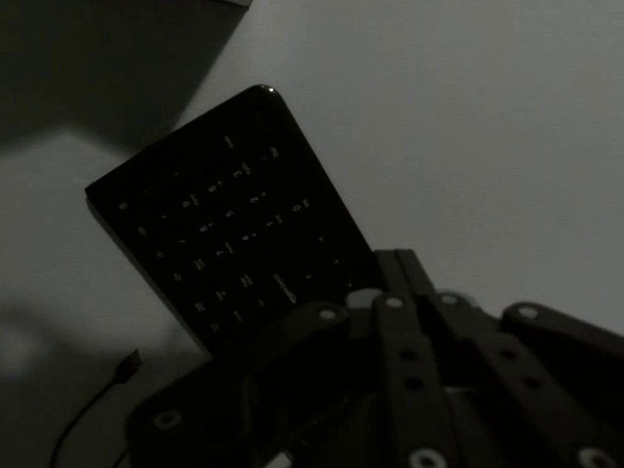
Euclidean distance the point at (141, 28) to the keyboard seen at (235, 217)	4.9in
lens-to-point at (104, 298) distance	14.0in
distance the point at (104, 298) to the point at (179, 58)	7.3in
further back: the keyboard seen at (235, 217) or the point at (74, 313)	the point at (74, 313)
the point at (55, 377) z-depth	15.3in
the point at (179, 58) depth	11.3in
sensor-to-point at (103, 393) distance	15.4in
